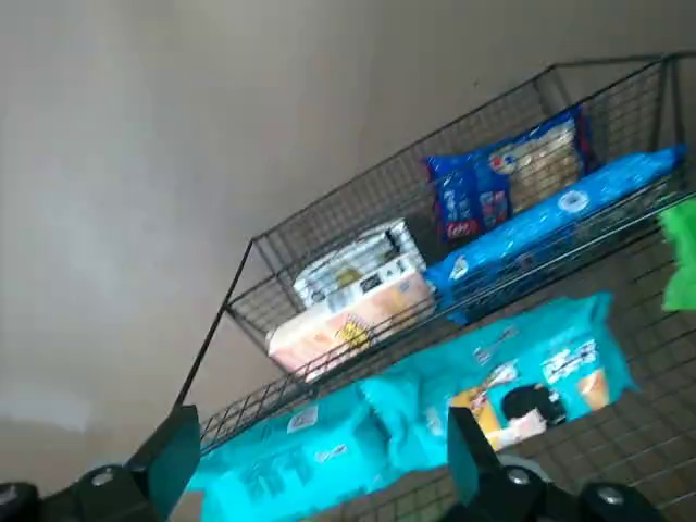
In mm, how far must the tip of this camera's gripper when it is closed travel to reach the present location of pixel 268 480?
77

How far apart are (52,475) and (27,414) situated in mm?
109

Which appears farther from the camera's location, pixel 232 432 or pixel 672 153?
pixel 672 153

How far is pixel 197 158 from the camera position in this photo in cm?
56.7

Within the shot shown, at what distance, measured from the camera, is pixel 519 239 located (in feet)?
1.167

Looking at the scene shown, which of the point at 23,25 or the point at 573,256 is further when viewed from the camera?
the point at 23,25

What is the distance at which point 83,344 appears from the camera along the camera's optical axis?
62.9 centimetres

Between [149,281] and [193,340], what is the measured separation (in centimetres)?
10.6

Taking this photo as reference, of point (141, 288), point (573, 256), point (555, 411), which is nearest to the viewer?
point (555, 411)

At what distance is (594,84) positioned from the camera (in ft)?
1.683

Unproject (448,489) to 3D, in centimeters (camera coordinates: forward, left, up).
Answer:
(60.9, -14.4, -33.1)

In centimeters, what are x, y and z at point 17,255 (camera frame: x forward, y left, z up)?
(61.2, 48.6, 1.2)

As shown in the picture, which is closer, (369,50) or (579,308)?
(579,308)

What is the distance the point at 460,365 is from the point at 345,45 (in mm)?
462

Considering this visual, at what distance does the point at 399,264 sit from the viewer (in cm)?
37.7

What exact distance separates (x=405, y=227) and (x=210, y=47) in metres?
0.342

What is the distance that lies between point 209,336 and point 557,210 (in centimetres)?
29.8

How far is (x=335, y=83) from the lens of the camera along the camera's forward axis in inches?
21.09

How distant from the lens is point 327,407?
0.216 metres

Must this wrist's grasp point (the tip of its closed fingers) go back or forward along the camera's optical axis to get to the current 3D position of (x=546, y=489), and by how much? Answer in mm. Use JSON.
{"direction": "back", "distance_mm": 64}

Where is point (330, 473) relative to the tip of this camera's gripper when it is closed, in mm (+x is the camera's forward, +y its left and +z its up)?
(47, 1, -47)

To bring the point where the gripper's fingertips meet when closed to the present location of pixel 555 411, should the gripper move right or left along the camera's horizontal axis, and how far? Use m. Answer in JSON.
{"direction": "right", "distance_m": 0.099}

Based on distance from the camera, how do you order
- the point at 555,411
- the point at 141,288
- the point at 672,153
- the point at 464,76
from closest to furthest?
the point at 555,411, the point at 672,153, the point at 464,76, the point at 141,288

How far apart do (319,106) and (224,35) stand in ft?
0.493

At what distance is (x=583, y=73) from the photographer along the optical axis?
0.512m

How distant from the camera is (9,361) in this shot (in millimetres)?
644

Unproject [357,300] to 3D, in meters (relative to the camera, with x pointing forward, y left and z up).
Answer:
(0.374, -0.007, -0.033)
